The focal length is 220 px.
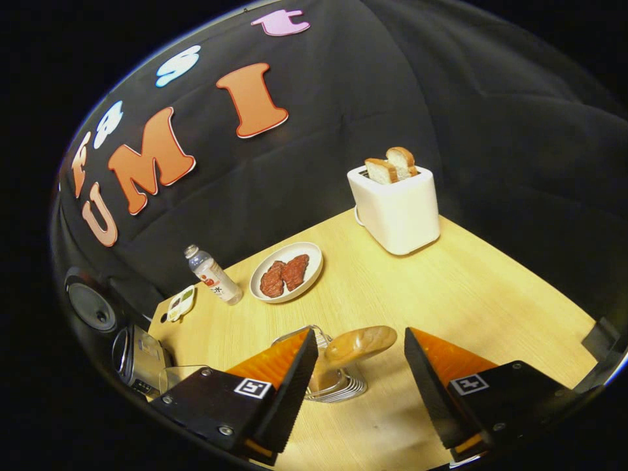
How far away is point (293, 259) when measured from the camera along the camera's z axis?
1.759 ft

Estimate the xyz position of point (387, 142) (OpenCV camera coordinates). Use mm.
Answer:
(233, -362, 611)

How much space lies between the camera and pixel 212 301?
56.9 centimetres

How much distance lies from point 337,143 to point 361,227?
321 millimetres

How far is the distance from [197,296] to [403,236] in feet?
2.310

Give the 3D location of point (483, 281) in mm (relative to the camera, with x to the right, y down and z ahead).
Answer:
(259, 83, 240)

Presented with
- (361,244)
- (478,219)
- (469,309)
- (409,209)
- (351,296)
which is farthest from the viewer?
(478,219)

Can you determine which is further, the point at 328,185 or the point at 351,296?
the point at 328,185

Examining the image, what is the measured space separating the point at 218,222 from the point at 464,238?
71.6 centimetres

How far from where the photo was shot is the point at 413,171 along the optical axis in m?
0.315

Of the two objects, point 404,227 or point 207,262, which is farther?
point 207,262

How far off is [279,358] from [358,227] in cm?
48.9

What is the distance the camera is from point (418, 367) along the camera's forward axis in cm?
8.5

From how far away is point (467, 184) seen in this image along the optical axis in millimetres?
552

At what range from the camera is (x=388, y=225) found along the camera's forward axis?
34.5 centimetres

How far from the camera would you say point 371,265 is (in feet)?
1.318

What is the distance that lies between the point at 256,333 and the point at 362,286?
0.806ft

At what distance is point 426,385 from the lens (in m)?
0.067

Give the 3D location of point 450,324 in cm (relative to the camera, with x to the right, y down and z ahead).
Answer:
(17.9, 14.1, 21.6)

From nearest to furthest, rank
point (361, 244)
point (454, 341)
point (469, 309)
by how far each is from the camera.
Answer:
point (454, 341), point (469, 309), point (361, 244)

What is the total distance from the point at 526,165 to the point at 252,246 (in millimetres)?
926

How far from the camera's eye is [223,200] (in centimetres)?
64.1
